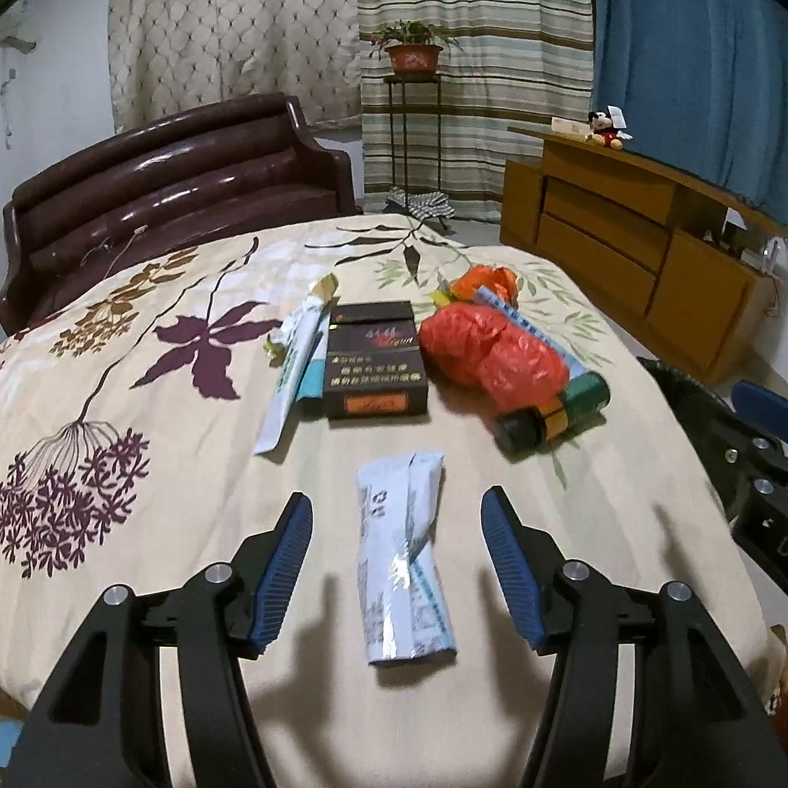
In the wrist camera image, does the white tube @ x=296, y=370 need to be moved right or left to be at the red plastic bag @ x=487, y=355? right
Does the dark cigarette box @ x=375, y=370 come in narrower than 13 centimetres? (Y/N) Y
